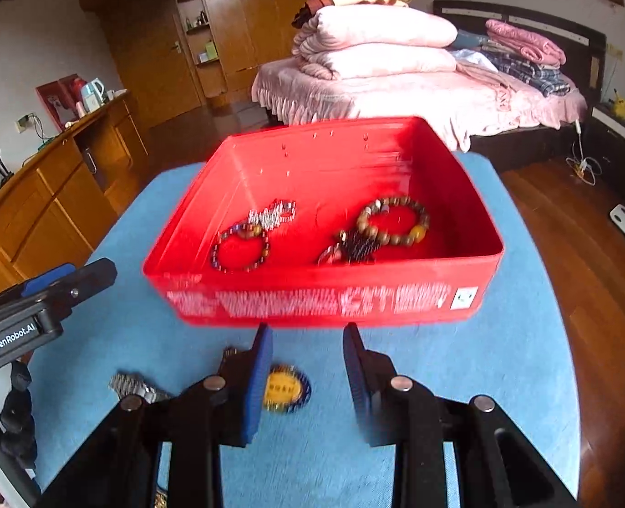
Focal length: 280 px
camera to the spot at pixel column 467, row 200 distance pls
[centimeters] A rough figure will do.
19 centimeters

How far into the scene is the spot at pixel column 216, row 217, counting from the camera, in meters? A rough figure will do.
0.29 meters

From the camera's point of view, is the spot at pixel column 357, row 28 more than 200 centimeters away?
no

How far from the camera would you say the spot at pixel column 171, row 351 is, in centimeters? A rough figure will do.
21 centimeters

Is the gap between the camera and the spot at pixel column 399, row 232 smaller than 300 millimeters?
yes

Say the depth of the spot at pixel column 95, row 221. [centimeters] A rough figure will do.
100 centimeters

